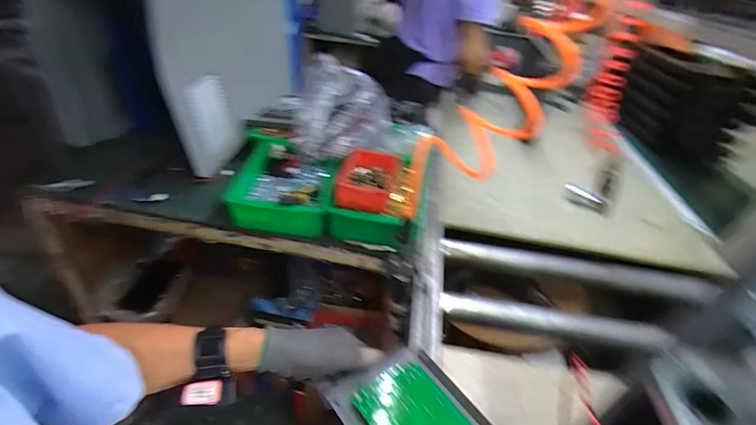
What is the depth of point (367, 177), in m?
0.69
